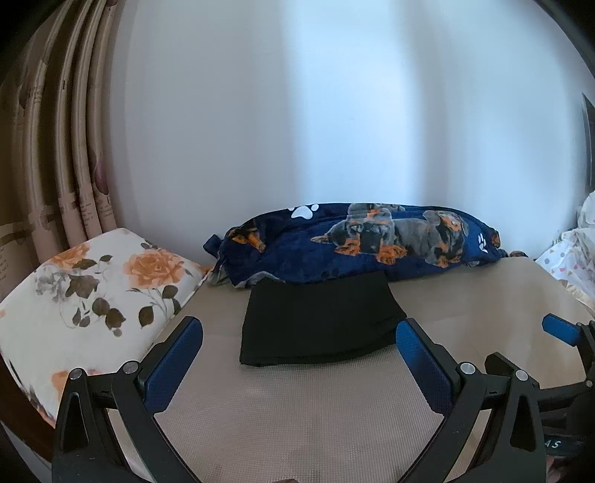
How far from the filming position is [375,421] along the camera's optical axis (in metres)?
0.220

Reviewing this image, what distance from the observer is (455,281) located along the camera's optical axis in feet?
1.563

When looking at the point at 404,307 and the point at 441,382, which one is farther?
the point at 404,307

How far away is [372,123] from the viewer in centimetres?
52.5

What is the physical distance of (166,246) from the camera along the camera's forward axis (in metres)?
0.720

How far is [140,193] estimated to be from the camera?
2.114 feet

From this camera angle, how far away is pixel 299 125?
546mm

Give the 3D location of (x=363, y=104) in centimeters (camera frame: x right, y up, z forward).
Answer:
(17.8, 39.6, 50.5)

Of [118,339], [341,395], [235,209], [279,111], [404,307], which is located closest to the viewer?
[341,395]

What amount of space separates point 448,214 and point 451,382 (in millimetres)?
612

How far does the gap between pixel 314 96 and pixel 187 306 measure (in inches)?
24.57

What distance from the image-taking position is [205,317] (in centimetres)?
44.7

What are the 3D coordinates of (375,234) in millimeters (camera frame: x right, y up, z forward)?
(183, 41, 519)

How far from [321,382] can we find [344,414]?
0.065 meters

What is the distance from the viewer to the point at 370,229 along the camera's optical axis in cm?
52.9

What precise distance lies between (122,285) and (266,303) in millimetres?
335

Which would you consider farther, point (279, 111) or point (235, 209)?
point (235, 209)
